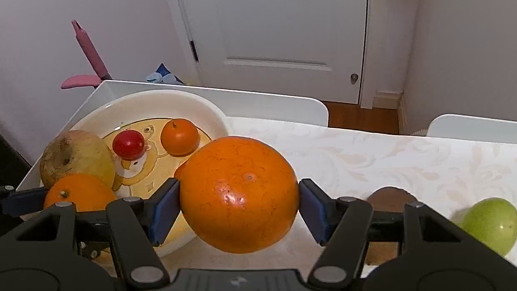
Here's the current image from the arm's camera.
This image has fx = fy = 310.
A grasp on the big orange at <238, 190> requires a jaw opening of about 0.050 meters.
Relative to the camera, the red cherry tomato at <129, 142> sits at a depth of 0.297 meters.
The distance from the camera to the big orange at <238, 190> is 0.117 meters.
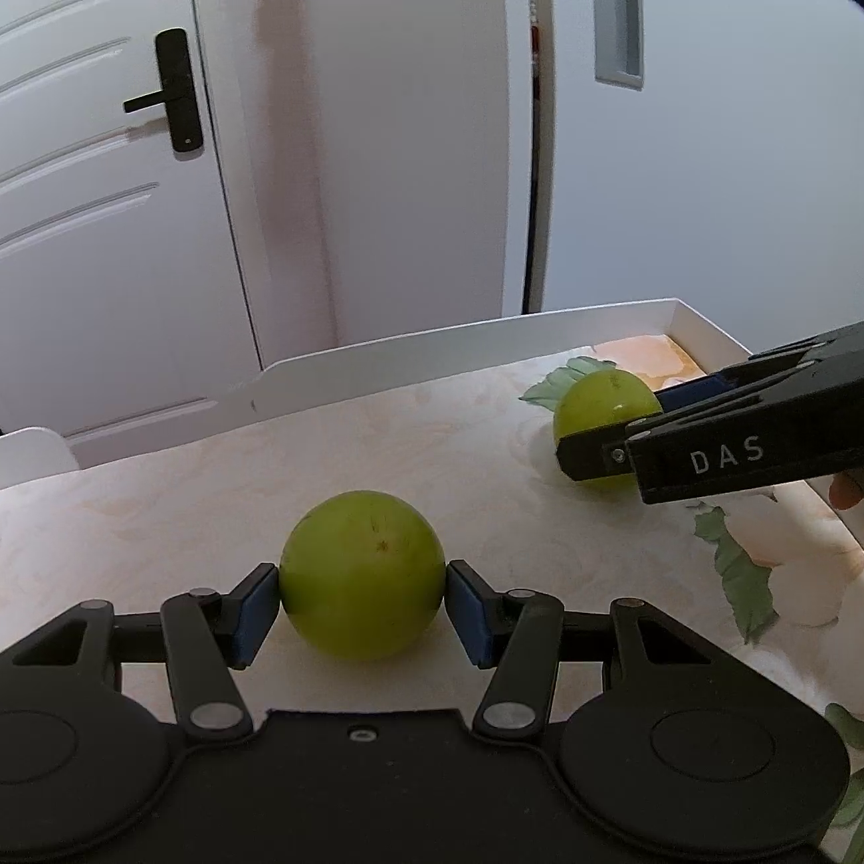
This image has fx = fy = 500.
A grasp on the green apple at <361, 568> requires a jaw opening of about 0.046 meters.
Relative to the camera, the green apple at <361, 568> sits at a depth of 0.126 meters.
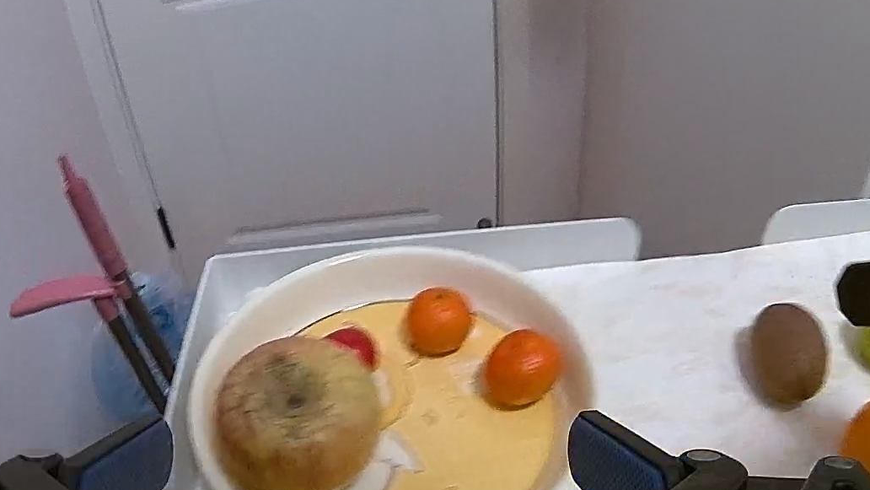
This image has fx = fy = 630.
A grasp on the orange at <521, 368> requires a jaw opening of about 0.042 meters.
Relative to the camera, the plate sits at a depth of 0.372 meters.
